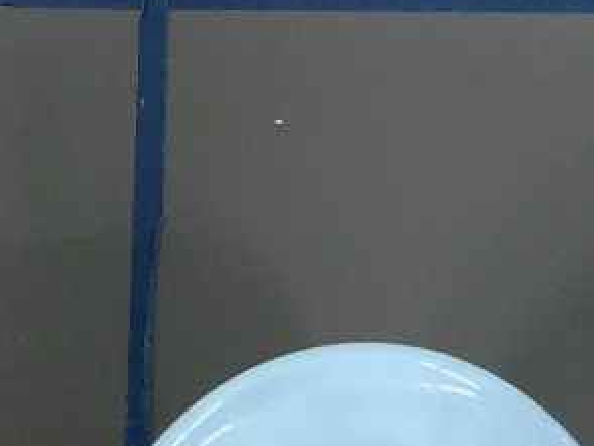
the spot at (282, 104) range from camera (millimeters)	300
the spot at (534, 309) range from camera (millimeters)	291
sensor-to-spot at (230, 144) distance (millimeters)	297
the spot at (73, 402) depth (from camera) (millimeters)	282
